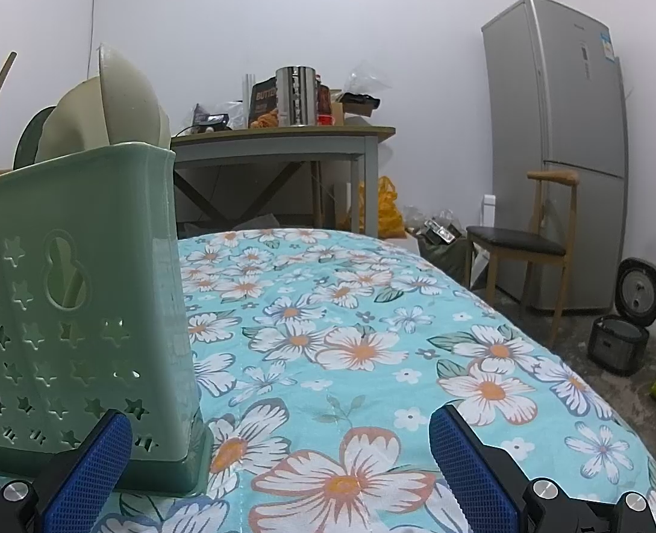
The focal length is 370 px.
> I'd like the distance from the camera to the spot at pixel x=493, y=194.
2.07m
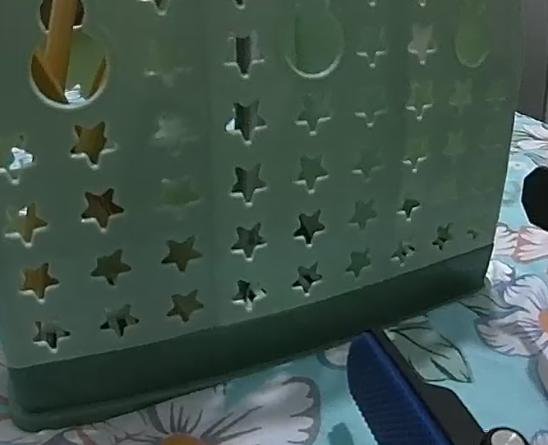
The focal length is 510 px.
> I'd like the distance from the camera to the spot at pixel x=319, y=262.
0.15m
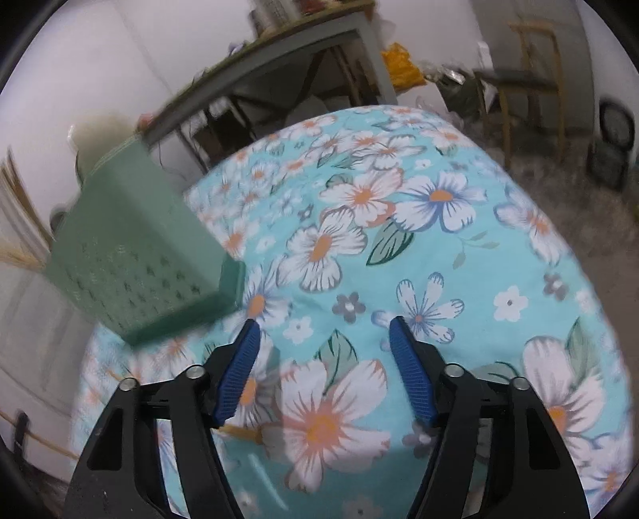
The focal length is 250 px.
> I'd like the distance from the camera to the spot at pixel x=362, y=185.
0.19m
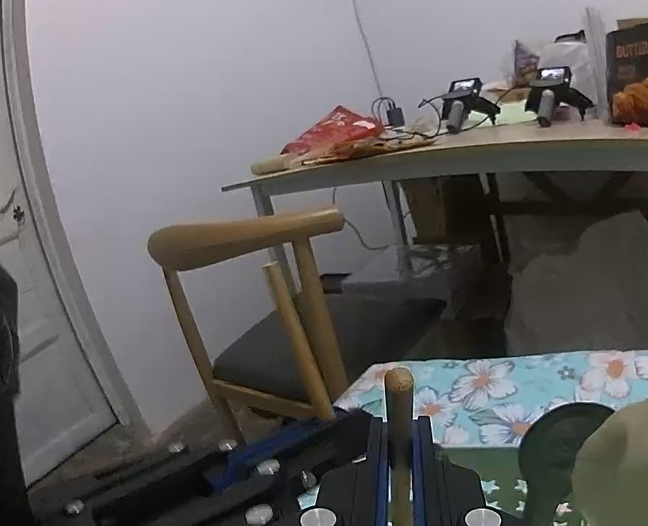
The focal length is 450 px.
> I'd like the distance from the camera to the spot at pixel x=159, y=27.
1.42m
